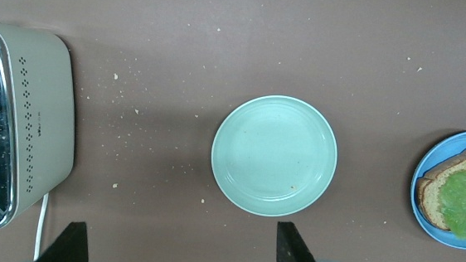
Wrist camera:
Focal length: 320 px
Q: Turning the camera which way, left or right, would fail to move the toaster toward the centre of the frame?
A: right
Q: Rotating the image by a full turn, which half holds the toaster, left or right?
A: left
